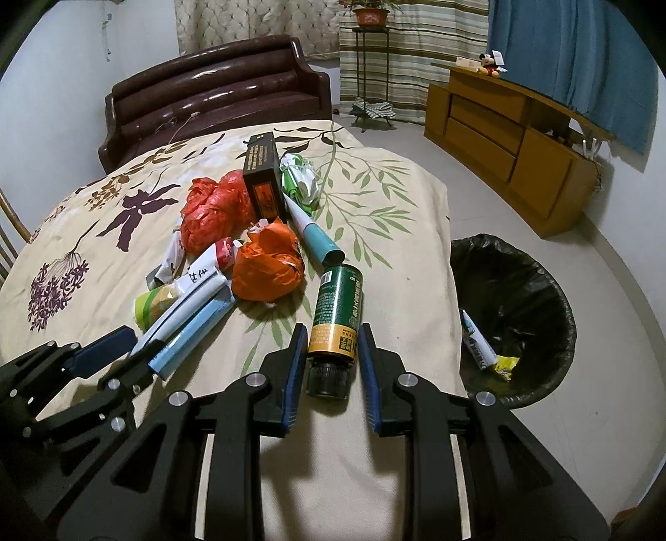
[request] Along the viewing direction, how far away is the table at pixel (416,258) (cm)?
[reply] Approx. 16.8 cm
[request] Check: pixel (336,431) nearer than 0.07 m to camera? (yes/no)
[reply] No
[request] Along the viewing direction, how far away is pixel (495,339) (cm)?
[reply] Approx. 33.0 cm
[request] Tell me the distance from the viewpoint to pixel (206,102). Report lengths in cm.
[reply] Approx. 161.5 cm
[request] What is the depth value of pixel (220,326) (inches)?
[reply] Approx. 5.6 in
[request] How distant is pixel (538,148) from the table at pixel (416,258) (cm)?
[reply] Approx. 129.0 cm
